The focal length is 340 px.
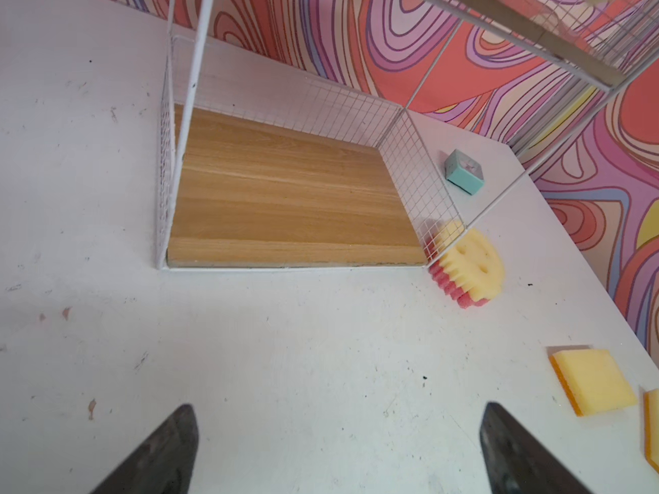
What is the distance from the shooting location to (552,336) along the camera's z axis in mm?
473

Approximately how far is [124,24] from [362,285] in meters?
0.42

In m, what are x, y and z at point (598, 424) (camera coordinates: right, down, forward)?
(0.332, 0.204, 0.417)

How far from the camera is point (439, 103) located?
28.21 inches

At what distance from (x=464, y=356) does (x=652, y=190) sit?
55.8cm

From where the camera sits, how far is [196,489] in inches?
8.66

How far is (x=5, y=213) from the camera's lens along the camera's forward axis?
0.830 feet

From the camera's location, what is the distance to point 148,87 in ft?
1.26

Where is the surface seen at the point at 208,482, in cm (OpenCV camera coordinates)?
(-7.7, 13.9, 22.4)

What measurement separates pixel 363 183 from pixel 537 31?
265 mm

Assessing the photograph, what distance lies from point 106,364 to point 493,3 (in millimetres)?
312

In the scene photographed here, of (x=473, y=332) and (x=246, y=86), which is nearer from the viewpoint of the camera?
(x=473, y=332)

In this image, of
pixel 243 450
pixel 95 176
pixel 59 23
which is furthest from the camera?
pixel 59 23

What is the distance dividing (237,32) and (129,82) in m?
0.23

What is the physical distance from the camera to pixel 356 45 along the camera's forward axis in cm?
59.0

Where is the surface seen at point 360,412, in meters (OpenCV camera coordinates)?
(0.027, 0.131, 0.293)

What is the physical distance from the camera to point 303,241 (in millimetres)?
347

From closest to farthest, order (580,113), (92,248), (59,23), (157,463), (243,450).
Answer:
(157,463)
(243,450)
(92,248)
(59,23)
(580,113)

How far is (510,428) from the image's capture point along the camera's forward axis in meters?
0.08

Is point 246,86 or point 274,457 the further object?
point 246,86

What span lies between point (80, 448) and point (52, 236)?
14.2 cm

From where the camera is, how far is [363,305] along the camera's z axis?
1.163 ft

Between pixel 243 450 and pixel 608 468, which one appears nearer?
pixel 243 450
